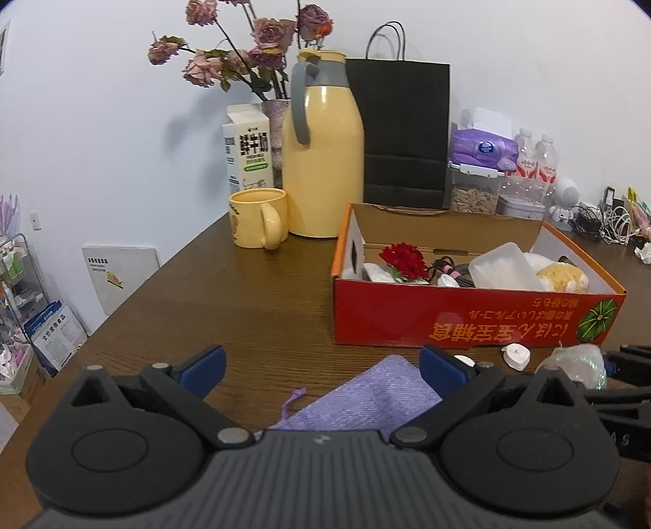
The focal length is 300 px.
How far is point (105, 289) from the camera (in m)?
1.004
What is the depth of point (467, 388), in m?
0.077
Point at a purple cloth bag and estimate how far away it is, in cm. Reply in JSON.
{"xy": [389, 394], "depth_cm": 21.6}
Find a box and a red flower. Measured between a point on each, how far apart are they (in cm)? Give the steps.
Box: pixel (249, 169), depth: about 54.6 cm
Red flower: pixel (405, 258), depth: about 33.7 cm
Offset in the image plane: about 29.5 cm
Depth offset = 54.6 - 33.7 = 20.9 cm
Distance = sqrt(offset in the image plane^2 + depth offset^2) = sqrt(29.5^2 + 20.9^2) = 36.2 cm
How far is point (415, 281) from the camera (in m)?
0.346
